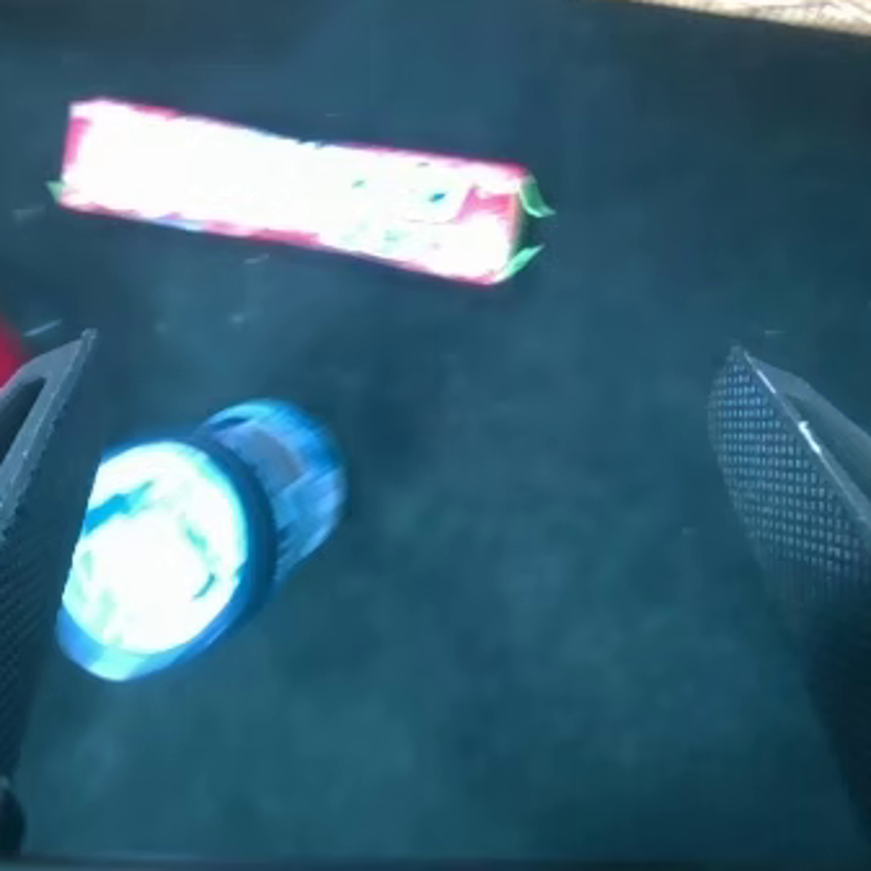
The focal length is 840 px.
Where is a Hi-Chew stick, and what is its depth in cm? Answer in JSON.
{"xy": [293, 195], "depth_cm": 22.1}
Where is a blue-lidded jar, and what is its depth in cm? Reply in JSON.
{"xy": [184, 549], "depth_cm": 16.8}
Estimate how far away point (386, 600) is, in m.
0.244
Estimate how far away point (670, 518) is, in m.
0.224
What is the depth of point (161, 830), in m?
0.268
